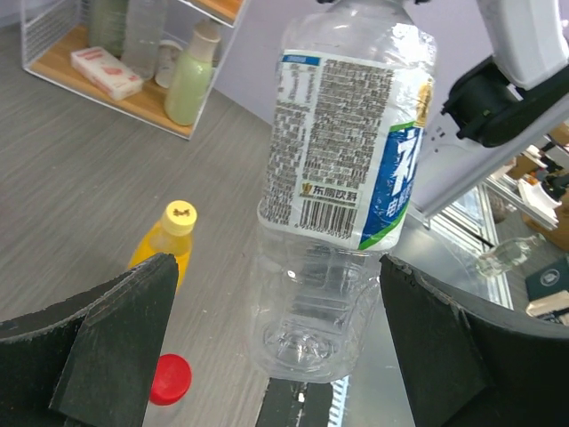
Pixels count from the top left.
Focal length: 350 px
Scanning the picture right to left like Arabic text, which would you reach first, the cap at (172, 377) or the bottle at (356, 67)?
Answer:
the bottle
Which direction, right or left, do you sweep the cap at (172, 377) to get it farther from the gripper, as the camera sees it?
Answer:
left
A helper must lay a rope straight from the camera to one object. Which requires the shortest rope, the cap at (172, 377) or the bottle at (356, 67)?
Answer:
the bottle
